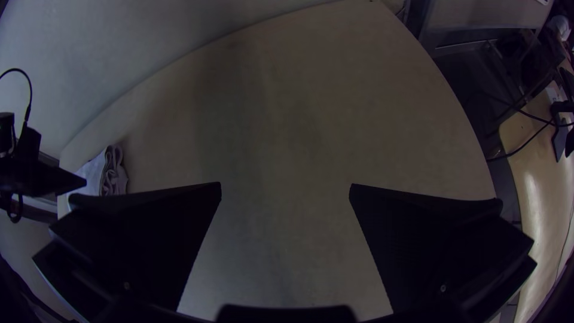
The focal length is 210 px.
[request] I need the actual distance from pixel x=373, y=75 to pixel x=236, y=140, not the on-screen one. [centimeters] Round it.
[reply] About 22 centimeters.
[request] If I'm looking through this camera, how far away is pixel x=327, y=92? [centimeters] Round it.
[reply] About 27 centimeters.
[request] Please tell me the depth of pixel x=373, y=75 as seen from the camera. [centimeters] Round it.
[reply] About 27 centimeters.
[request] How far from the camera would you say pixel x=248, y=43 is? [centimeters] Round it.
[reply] About 34 centimeters.
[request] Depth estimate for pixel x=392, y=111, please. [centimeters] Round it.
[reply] About 24 centimeters.
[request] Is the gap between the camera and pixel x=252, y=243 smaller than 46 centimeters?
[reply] Yes.
